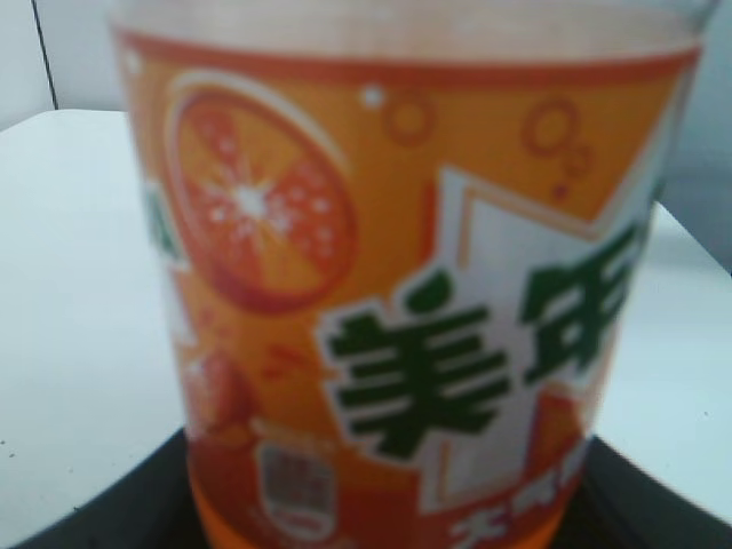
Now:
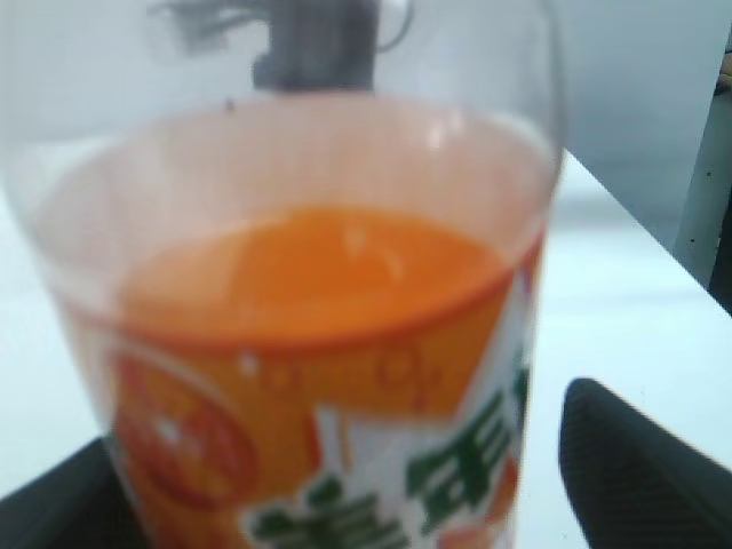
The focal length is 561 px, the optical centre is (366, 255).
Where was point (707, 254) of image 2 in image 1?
out of view
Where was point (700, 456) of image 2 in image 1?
on the gripper
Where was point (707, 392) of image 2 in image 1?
out of view
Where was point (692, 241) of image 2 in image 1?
out of view
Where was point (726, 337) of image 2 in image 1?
out of view
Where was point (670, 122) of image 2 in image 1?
out of view
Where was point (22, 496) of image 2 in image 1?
on the gripper
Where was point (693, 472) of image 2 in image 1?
on the gripper
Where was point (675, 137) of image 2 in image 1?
out of view
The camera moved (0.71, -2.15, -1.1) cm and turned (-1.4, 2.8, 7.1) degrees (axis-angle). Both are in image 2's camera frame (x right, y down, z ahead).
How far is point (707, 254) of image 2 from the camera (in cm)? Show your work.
Match in image 1: out of view, so can't triangulate
Depth ≈ 90.9 cm
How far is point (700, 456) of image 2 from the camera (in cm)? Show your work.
Match in image 1: it moves with the camera, so can't triangulate
Depth ≈ 8.6 cm
